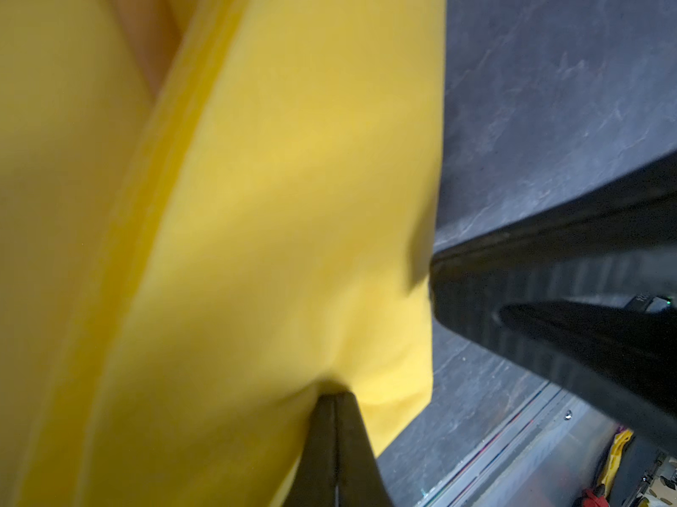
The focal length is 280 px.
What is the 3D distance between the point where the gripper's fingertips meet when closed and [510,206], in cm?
10.3

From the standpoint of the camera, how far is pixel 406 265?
89mm

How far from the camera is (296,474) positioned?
0.209ft

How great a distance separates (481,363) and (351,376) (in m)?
0.09

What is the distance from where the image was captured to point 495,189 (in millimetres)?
110

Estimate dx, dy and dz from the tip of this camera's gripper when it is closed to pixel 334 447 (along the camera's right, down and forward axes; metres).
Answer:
(0.002, -0.005, -0.023)

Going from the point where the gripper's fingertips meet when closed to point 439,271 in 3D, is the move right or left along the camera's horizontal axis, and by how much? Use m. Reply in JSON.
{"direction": "right", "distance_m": 0.027}

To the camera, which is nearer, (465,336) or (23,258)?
(23,258)

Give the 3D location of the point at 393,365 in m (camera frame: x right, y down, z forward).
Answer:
(0.019, 0.037, 0.103)

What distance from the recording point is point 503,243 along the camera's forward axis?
0.204ft

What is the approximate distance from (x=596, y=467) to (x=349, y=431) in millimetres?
656

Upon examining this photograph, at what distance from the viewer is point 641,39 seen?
13.1 centimetres

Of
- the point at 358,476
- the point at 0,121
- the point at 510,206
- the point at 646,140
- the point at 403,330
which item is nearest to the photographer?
the point at 0,121

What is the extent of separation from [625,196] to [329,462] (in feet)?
0.26

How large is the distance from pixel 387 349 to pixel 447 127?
0.226 feet

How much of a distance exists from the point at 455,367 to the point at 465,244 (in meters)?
0.09

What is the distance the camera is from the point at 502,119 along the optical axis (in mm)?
99

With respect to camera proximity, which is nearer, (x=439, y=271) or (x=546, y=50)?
(x=439, y=271)

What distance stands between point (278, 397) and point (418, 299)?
2.06 inches

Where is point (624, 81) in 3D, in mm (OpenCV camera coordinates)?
(133, -75, 136)

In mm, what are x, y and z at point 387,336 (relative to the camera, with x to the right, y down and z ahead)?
(16, 26, 95)

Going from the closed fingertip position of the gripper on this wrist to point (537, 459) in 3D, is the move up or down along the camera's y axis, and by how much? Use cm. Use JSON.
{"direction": "down", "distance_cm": 13.2}

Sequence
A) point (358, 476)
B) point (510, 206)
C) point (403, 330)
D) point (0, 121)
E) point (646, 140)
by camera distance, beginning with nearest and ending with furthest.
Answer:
point (0, 121), point (358, 476), point (403, 330), point (510, 206), point (646, 140)

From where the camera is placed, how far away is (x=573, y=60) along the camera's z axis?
0.11 m

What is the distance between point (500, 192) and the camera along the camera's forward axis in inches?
4.44

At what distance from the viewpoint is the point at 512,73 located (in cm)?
9.5

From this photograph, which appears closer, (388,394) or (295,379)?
(295,379)
